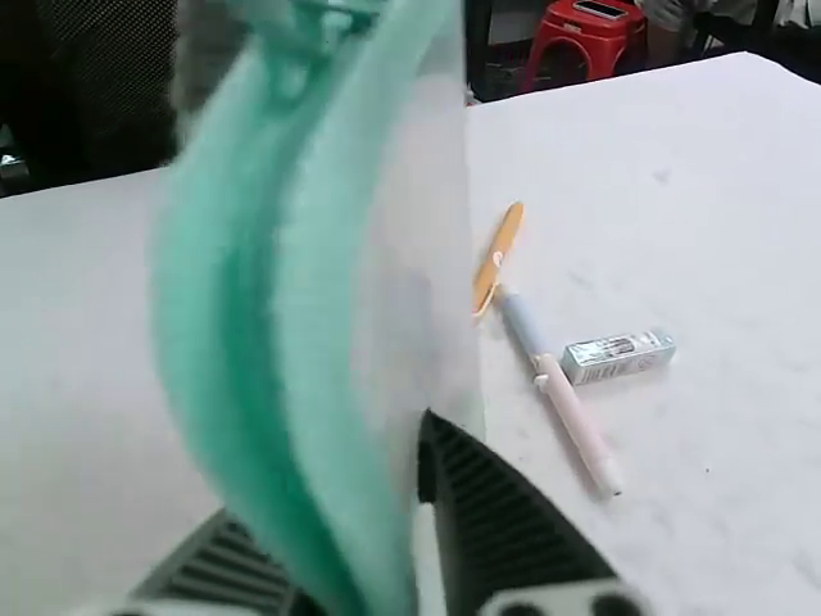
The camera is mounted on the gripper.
How long is the small box at (x=618, y=356) in reality? Answer in a sentence. Answer: It's 60 millimeters long.
With the gripper opened to 50 millimeters, will the small box at (x=618, y=356) fit between the fingers? Answer: Yes
What's the distance to the red stool at (x=597, y=31) from the camera position? Tell me briefly. Answer: 1769 millimeters or so.
Please tell me the depth of the small box at (x=618, y=356) as seen from the camera. Tell me briefly. Answer: 305 millimeters.
